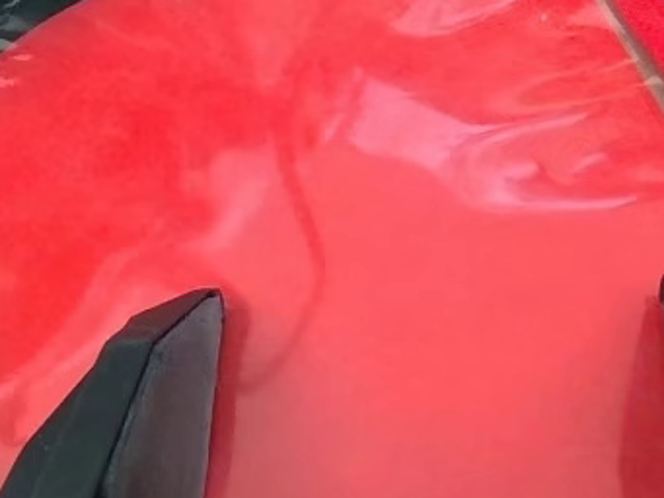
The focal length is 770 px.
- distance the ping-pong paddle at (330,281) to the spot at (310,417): 2.5 cm.
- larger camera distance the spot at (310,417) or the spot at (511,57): The spot at (511,57).
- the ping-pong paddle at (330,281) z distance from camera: 13.8 cm.
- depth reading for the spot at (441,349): 13.1 cm.
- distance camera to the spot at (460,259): 13.7 cm.
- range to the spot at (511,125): 14.7 cm.
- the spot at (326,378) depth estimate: 13.0 cm.
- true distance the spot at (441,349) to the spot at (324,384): 2.1 cm.
